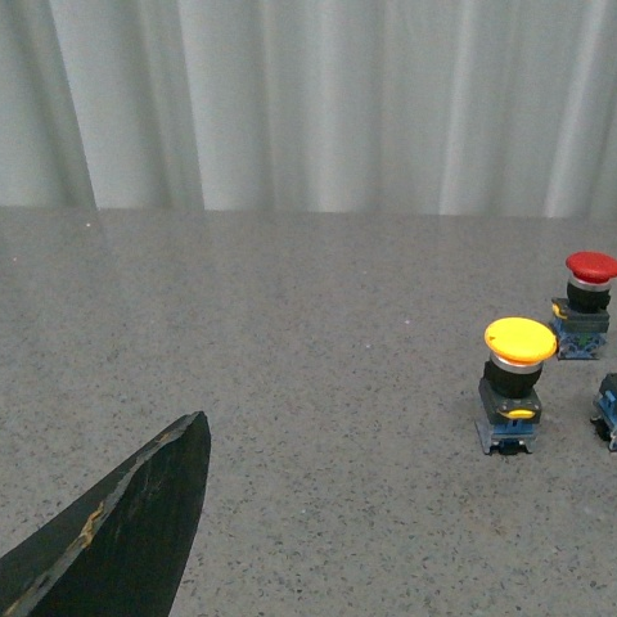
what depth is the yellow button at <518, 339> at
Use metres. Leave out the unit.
0.273

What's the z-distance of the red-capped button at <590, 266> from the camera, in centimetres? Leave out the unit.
35.7

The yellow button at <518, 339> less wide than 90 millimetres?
Yes.

